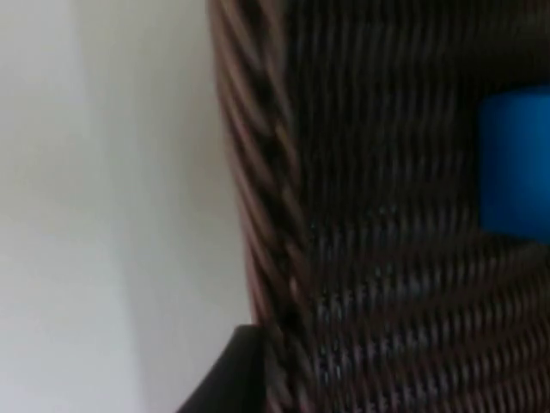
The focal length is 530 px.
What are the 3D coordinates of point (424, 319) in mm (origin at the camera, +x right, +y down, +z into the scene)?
(57, 41, 208)

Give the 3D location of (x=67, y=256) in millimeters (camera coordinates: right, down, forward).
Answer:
(-66, 13, 166)

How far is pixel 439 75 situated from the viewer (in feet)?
0.632

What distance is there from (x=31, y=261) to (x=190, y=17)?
9.0 cm

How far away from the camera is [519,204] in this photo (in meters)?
0.189

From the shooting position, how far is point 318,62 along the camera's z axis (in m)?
0.175

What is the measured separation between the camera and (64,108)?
0.157 metres

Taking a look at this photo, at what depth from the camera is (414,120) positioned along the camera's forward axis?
19.2 centimetres

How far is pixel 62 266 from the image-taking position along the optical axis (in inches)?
6.51

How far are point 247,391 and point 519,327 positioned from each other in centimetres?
15.2

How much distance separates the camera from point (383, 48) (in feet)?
0.599

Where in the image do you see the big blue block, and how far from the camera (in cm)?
[515,164], 18.8 cm

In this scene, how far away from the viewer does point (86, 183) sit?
16.4 centimetres

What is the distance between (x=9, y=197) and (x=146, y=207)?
0.039 m

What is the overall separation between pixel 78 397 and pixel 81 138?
84 millimetres
